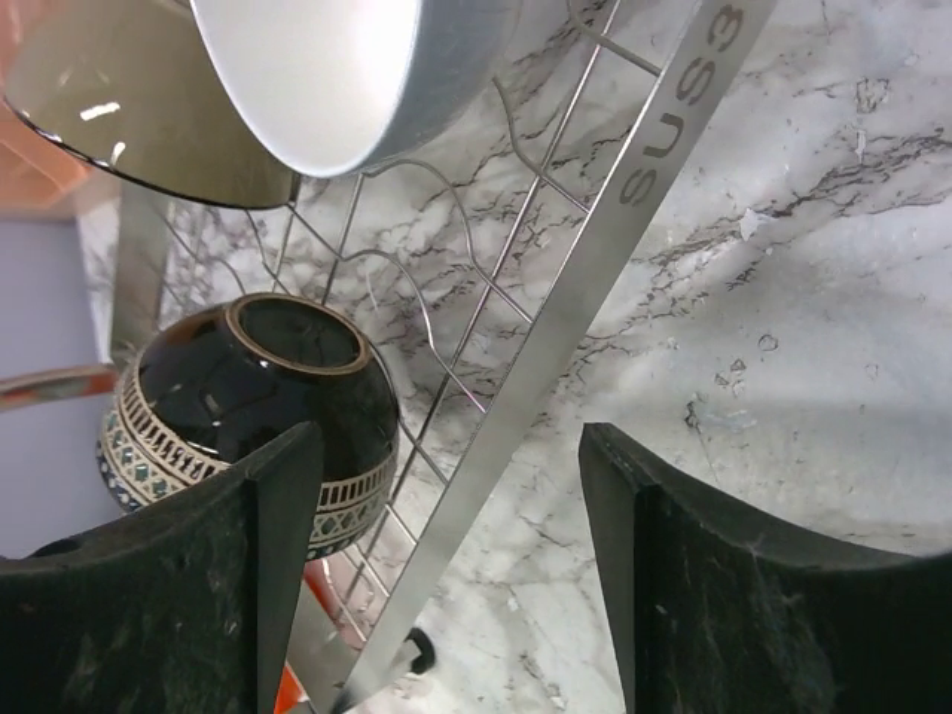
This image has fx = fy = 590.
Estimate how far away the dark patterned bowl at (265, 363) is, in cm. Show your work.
Actual size ≈ 9.8 cm
Edges: (121, 380), (396, 452)
Apparent size = sqrt((396 - 121)^2 + (452 - 380)^2) = 284 px
Depth = focal length * actual size / apparent size = 590 * 9.8 / 284 = 20.4 cm
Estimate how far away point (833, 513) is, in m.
0.174
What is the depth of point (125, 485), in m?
0.186
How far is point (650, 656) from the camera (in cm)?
9.3
